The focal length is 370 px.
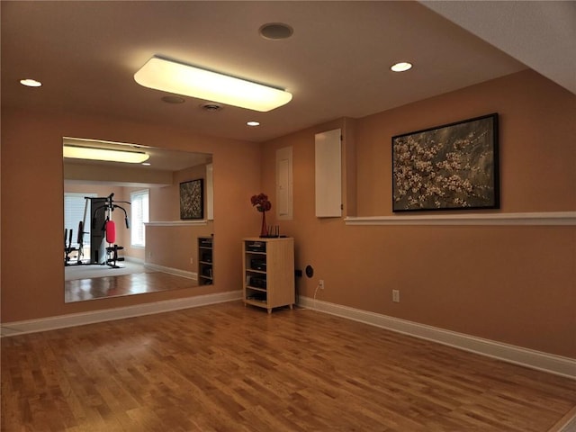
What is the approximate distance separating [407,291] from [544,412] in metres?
1.61

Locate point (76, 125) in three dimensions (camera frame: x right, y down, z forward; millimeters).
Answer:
(-2343, -1000, 4055)

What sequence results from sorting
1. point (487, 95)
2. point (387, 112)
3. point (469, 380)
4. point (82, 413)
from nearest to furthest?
point (82, 413), point (469, 380), point (487, 95), point (387, 112)

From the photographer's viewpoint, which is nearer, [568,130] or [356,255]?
[568,130]

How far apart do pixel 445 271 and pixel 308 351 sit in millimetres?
1436

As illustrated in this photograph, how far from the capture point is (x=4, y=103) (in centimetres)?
359

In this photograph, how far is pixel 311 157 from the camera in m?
4.72

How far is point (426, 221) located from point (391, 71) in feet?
4.65

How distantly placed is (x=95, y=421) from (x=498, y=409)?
2.32 meters

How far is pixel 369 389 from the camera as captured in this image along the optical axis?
95.5 inches

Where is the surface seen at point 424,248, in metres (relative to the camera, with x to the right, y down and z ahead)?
(1.31, 0.32, 3.52)

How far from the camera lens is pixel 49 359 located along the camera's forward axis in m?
3.00

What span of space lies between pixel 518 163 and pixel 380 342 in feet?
6.29

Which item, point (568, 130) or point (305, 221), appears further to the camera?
point (305, 221)

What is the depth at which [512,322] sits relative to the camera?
9.52 feet

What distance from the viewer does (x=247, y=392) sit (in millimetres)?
2393

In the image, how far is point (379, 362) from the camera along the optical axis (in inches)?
114

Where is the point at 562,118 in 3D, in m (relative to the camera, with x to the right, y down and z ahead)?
(2.01, -0.72, 2.69)

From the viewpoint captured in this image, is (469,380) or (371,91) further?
(371,91)

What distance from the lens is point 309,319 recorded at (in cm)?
417

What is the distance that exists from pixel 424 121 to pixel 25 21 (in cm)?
320

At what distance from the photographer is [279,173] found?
524cm

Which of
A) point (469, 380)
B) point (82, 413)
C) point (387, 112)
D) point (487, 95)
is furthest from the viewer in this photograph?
point (387, 112)
